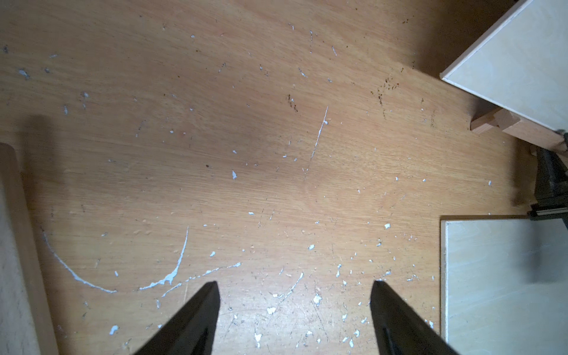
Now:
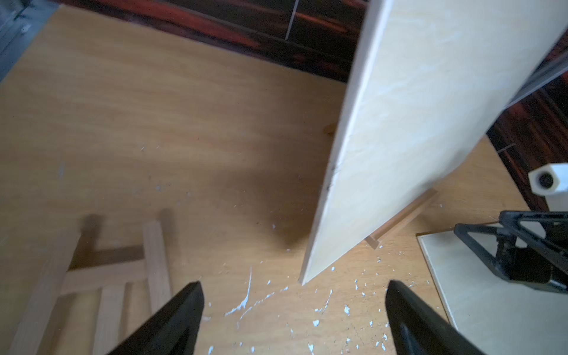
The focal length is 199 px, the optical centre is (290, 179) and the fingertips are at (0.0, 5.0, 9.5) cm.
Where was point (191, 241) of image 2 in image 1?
[88, 179]
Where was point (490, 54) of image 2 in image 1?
out of view
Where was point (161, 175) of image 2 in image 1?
[31, 50]
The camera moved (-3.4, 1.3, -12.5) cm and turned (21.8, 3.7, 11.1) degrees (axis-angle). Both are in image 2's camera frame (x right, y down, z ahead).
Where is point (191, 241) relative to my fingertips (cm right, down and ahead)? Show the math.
Match in image 1: (88, 179)
Lens distortion: small
Corrected for the turn = (88, 179) rotated by (-21.8, -3.7, -11.1) degrees = (44, 312)
Shift in x = 44 − 191 = -147 px
Pixels from centre = 44 − 290 = -246 px
Depth = (focal length × move right − pixels from centre × move ahead) / shift = (199 × (-3.4) − (-246) × (-12.5)) / (-147) = (-676.6 − 3075) / (-147) = -3751.6 / (-147) = 25.5 cm
Right of the camera ≈ -12.8 cm
Down from the camera ≈ 7.5 cm
From the fingertips = (right, down, depth) − fingertips = (-12.8, 7.5, 25.5) − (0.0, 5.0, 9.5) = (-12.8, 2.5, 16.0) cm
Would the fingertips close on that exact spot? no
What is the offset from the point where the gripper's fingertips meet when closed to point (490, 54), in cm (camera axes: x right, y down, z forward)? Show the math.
Match in image 1: out of view, so can't triangulate
Estimated depth ≈ 17.2 cm
Right of the camera ≈ 17.3 cm
Down from the camera ≈ -10.2 cm
From the fingertips = (right, down, depth) − fingertips = (17.3, -10.2, 17.2) − (0.0, 5.0, 9.5) = (17.3, -15.2, 7.7) cm
Would the fingertips close on that exact spot? no
